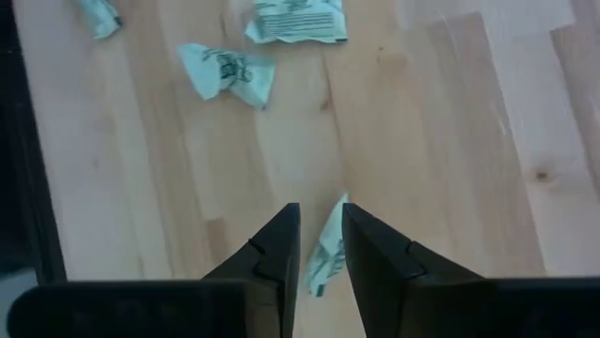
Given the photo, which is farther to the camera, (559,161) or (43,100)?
(43,100)

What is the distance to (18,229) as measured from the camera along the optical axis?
0.637ft

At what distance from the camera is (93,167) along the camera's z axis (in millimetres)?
189

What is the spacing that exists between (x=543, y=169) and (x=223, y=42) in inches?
7.38

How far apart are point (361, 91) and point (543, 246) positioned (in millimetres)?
124

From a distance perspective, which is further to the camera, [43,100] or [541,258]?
[43,100]

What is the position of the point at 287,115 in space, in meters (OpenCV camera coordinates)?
(-0.007, -0.029, 0.174)

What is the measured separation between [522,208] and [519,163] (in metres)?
0.024

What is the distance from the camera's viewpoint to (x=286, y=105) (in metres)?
0.174

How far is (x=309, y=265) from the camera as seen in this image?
0.543ft

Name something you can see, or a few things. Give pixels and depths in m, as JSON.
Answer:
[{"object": "single Stevia packet", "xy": [327, 246], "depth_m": 0.162}]

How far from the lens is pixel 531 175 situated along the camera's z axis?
0.518ft

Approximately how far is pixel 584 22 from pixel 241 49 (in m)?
0.181

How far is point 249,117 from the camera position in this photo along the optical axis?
6.96 inches

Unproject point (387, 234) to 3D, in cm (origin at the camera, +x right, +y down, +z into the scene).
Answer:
(2.4, 1.8, 8.1)

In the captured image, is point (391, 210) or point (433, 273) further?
point (391, 210)

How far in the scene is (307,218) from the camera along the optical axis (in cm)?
17.2

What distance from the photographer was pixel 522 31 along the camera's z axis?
0.159 m
